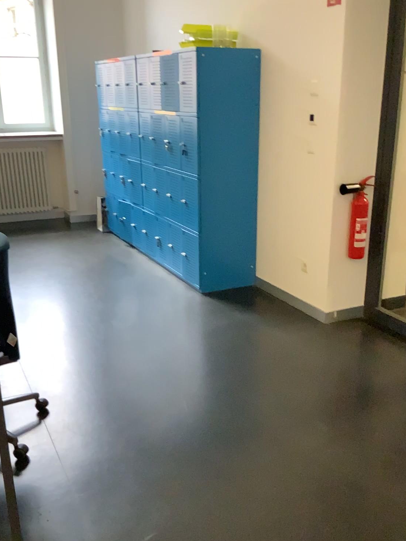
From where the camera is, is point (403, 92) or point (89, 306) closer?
point (403, 92)

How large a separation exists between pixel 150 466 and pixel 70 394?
0.75 meters

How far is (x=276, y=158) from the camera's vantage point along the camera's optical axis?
4.15 metres

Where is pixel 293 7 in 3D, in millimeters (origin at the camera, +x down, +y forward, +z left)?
(-1641, 3696, -566)

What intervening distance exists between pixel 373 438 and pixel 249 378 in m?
0.78

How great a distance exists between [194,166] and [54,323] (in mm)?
1471

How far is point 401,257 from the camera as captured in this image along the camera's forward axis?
162 inches

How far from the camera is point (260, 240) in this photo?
14.8 ft

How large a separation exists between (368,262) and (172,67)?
2.03 meters

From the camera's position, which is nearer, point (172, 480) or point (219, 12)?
point (172, 480)

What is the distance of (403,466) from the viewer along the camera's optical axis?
2342 millimetres

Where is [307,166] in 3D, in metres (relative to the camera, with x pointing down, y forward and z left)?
(-0.67, 3.81, -0.68)

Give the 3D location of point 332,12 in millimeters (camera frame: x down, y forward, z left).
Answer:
(-1475, 3385, -740)

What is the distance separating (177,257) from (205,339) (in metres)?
1.24

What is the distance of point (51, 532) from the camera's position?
2032mm

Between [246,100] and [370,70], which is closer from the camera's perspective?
[370,70]

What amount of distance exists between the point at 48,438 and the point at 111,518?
62cm

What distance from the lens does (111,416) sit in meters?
2.76

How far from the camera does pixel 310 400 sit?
9.45ft

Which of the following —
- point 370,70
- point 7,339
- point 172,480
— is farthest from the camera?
point 370,70

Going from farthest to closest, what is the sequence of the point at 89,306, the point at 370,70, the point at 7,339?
the point at 89,306
the point at 370,70
the point at 7,339

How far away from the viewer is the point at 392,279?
4135 mm

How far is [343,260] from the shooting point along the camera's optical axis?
12.6ft
